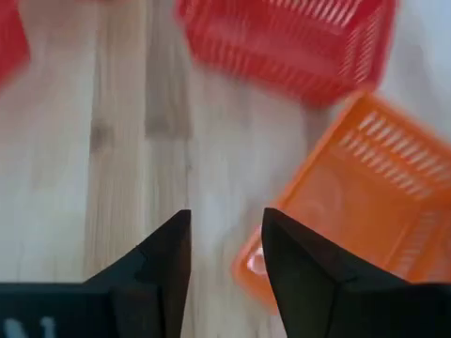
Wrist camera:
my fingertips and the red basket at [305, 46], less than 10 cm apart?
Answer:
no
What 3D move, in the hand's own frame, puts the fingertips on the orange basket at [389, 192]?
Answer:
right by 14.8 cm, down by 4.8 cm, forward by 12.9 cm
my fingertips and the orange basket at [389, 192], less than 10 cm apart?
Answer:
no
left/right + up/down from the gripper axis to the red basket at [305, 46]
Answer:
right by 9.2 cm, up by 6.5 cm
